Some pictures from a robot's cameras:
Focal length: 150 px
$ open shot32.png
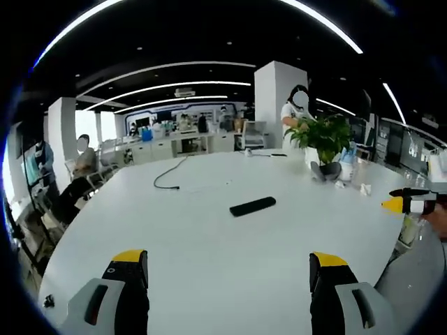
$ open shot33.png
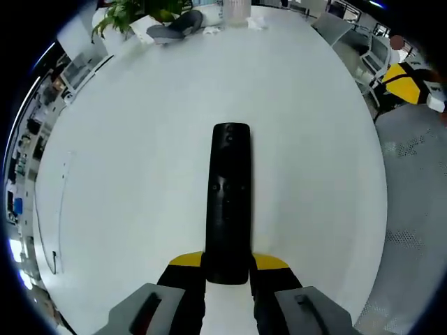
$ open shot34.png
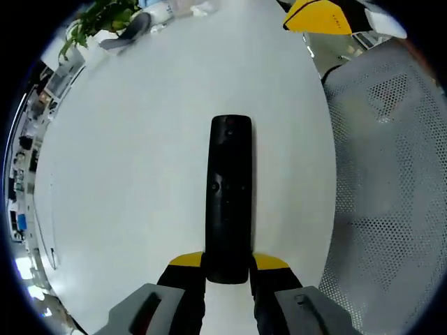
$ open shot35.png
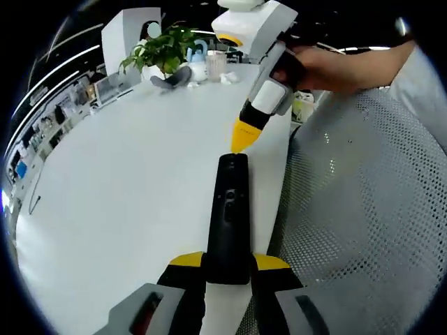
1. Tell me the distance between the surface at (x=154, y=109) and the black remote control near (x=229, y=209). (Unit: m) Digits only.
0.38
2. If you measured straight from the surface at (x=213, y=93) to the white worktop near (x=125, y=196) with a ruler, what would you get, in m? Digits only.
0.39
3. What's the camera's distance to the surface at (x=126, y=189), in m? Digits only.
0.17
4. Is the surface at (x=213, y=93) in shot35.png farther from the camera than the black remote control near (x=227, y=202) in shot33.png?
yes
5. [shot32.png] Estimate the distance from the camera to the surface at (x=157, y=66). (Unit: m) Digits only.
2.28
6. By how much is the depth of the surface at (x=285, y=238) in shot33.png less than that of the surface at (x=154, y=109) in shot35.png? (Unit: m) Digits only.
0.22
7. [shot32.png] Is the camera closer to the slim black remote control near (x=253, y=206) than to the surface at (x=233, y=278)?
no
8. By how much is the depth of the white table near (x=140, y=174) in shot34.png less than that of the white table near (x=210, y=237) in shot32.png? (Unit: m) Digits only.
0.19
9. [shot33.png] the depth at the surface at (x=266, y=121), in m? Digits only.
0.16
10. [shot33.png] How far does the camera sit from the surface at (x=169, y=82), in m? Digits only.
0.19
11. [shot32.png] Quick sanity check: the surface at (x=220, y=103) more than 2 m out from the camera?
yes
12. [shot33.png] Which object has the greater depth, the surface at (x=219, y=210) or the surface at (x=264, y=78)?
surface at (x=264, y=78)
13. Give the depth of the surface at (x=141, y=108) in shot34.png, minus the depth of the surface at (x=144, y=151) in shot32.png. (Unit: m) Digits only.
-2.05
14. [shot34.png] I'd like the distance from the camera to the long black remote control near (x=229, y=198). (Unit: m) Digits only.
0.11
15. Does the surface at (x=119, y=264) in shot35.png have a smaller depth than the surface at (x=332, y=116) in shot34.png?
yes
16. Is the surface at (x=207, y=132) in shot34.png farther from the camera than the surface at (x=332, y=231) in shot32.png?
no
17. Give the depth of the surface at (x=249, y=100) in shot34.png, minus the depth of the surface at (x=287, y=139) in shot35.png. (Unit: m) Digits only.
-0.09
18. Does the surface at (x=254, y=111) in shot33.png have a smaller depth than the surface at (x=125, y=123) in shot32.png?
yes
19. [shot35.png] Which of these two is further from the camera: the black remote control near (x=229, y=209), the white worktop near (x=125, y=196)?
white worktop
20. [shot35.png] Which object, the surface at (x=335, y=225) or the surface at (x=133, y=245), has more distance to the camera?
surface at (x=133, y=245)
